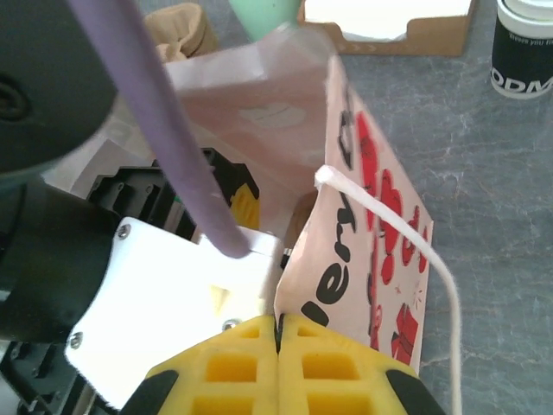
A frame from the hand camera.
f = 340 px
Input: From this vantage point, how far off is the point at (211,283) in cm? Answer in JSON.
Output: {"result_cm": 10.2}
Input: Distance from camera: which is greater, the point at (27,328) or the point at (175,45)? Answer in JSON.
Output: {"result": "point at (175,45)"}
Input: Would the point at (532,239) be farther from the viewpoint than the point at (454,124)? Answer in JSON.
Output: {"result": false}
Input: The point at (467,90) is how far from the point at (175,45) in cm? Answer in JSON.
Output: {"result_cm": 37.0}
Input: Give me the depth of the point at (467,90). In cm, please. Answer in JSON.
Output: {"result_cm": 38.5}
Input: Report the depth value at the point at (270,286). In cm, please. Answer in JSON.
Output: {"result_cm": 9.7}
